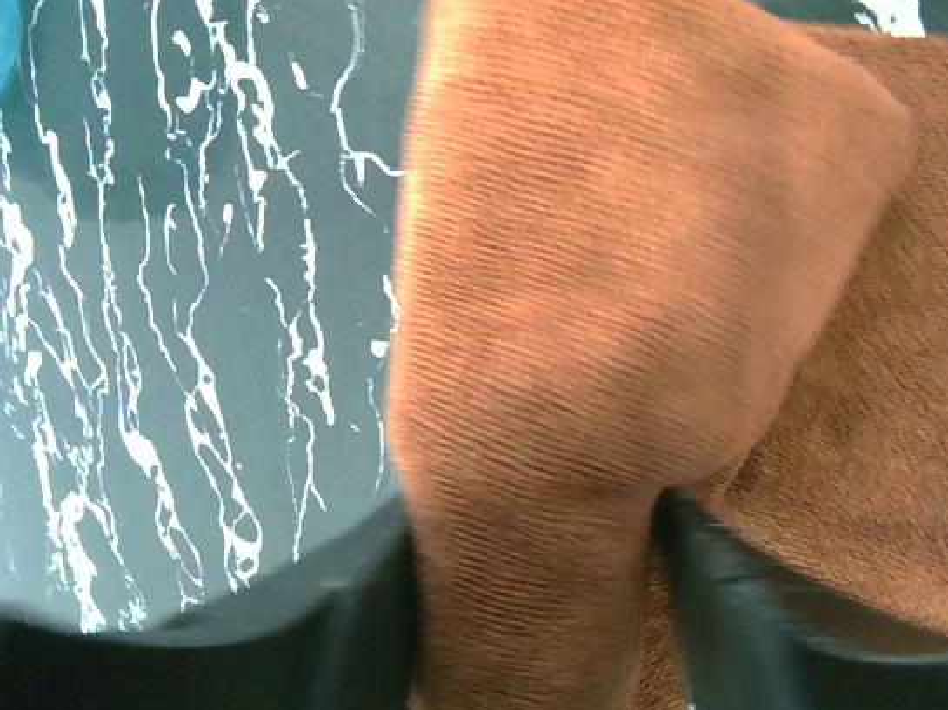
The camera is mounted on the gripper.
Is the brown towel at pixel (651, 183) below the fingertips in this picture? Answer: No.
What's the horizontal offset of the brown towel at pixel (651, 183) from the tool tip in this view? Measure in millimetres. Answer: Right: 17 mm.
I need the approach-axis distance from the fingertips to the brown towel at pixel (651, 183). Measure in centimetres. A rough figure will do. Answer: About 2 cm.
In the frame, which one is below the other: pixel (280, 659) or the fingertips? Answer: Pixel (280, 659).
